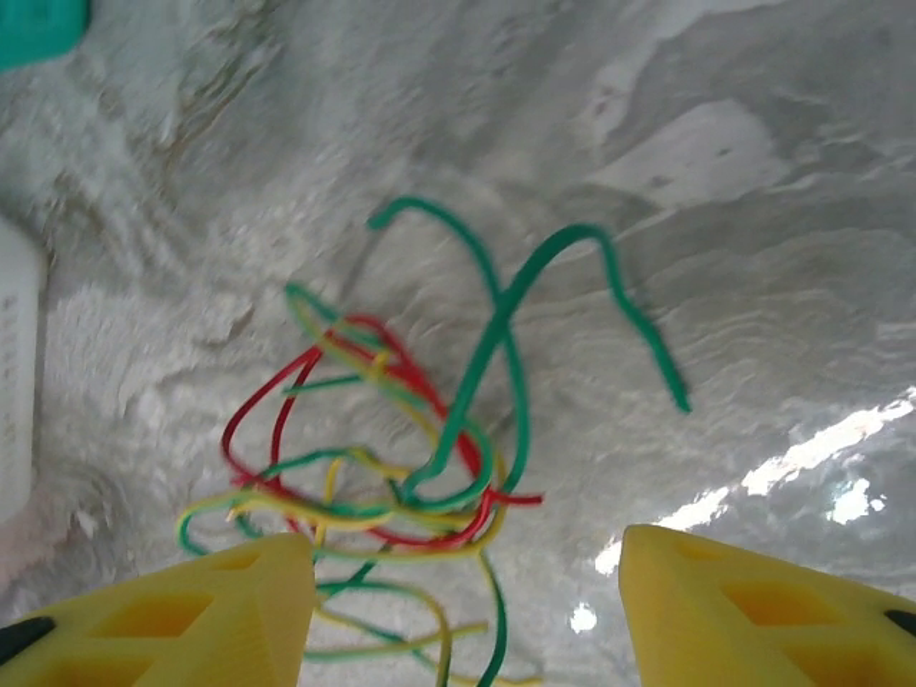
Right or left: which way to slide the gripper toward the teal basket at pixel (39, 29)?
Looks like left.
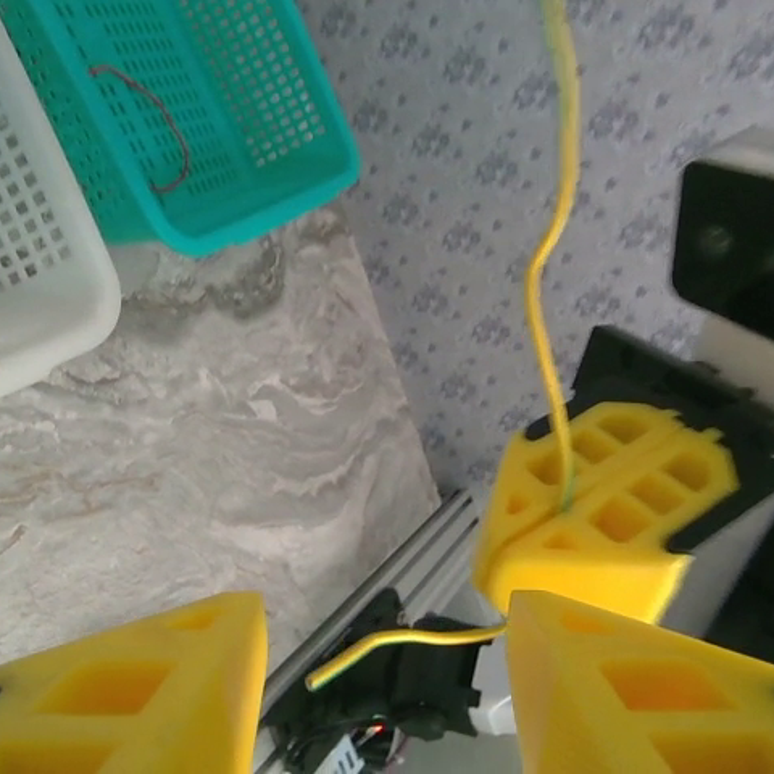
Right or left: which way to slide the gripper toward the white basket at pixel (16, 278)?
Looks like left.
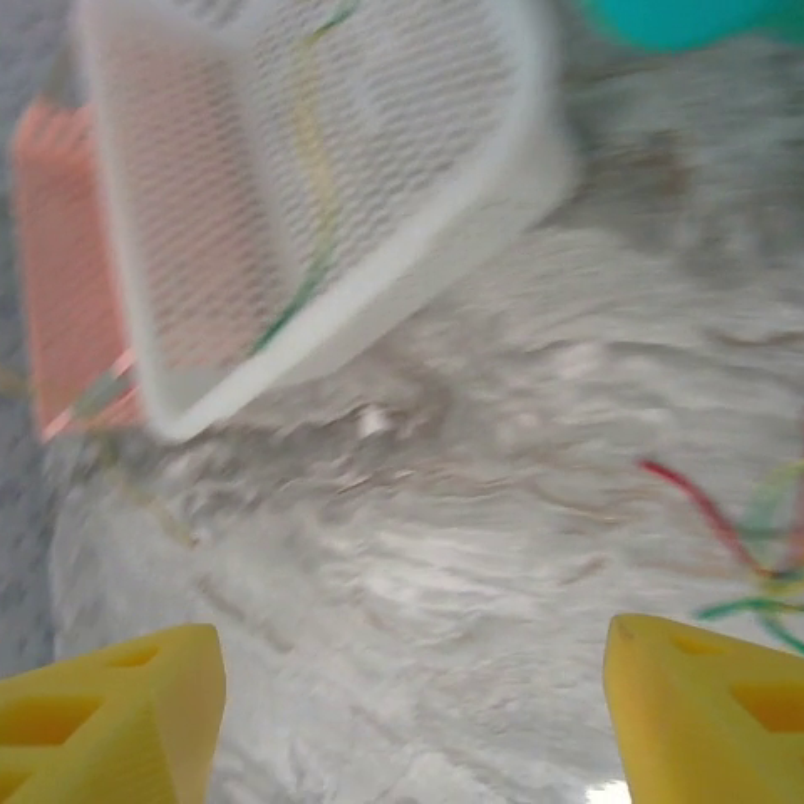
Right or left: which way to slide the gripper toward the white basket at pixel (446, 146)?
Looks like right.
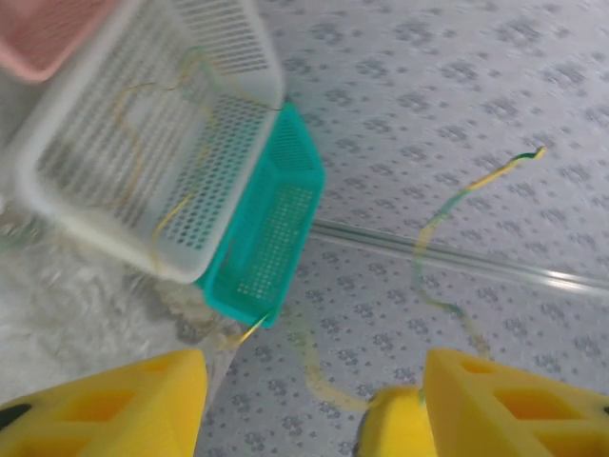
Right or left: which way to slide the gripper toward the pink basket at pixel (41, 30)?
Looks like left.
